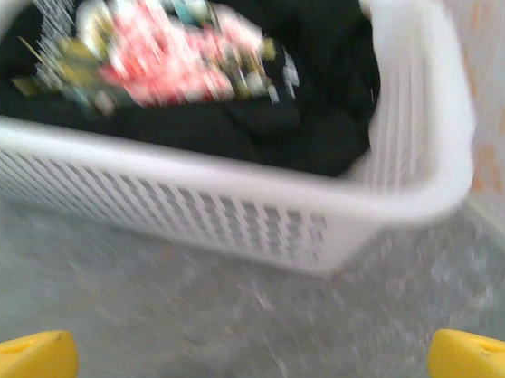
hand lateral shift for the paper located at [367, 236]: not visible
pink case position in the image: not found
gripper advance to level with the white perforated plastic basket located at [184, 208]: 9.5 cm
